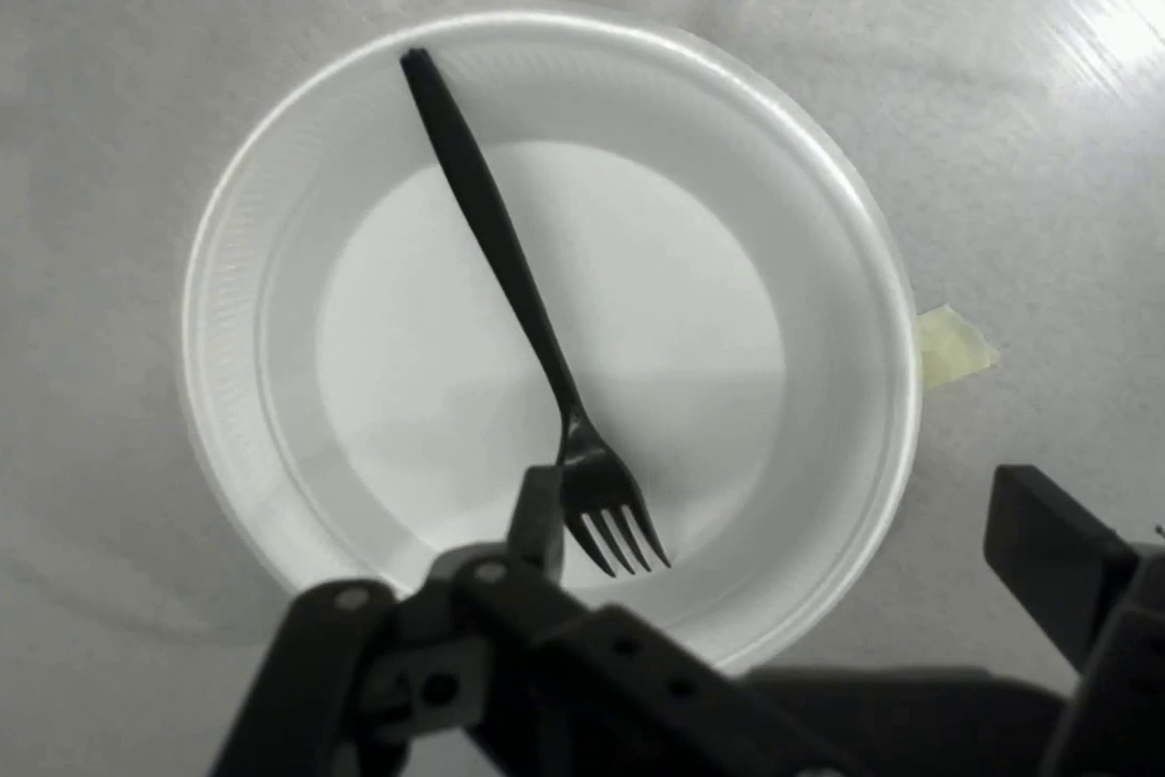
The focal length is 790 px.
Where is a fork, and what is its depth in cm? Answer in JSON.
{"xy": [517, 276], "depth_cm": 22.9}
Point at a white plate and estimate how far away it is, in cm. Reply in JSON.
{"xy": [669, 282], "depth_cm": 24.0}
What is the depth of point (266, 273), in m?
0.244
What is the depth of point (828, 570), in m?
0.243
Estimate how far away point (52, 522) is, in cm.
30.3
